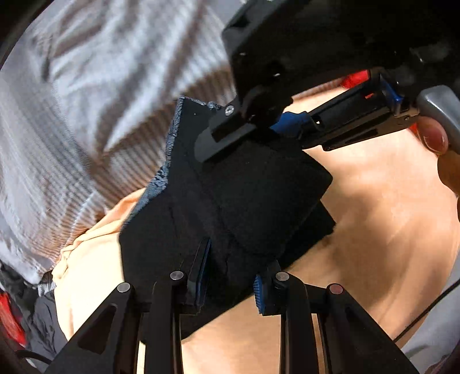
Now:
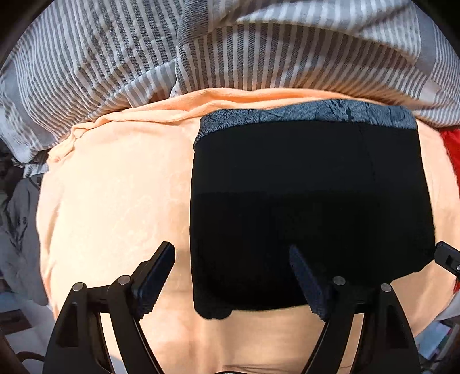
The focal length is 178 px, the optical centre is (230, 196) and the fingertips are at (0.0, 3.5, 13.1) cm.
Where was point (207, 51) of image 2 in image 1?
[107, 175]
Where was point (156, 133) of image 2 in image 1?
[109, 240]
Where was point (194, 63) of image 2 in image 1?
[105, 187]
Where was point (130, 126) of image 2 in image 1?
[94, 241]
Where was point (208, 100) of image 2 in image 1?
[128, 206]
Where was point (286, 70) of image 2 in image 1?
[156, 159]
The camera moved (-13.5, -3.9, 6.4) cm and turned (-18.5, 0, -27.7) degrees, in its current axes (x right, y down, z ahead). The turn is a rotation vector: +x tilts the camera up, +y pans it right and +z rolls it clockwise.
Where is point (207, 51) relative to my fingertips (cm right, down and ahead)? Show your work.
Match in image 1: (107, 175)
Lens distortion: too large to triangulate
Estimated depth ≈ 15.8 cm
Right of the camera ≈ -2.8 cm
Down from the camera ≈ -17.2 cm
From the fingertips = (right, down, depth) - fingertips = (-2.8, -17.2, 15.8) - (0.0, 3.5, 13.1) = (-2.8, -20.7, 2.7) cm
Between the fingers? no
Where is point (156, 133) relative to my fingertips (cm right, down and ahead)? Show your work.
Match in image 1: (109, 240)
Lens distortion: too large to triangulate
Estimated depth ≈ 23.5 cm
Right of the camera ≈ -11.0 cm
Down from the camera ≈ -9.4 cm
From the fingertips = (right, down, depth) - fingertips = (-11.0, -9.4, 23.5) - (0.0, 3.5, 13.1) = (-11.0, -12.9, 10.4) cm
Between the fingers? no
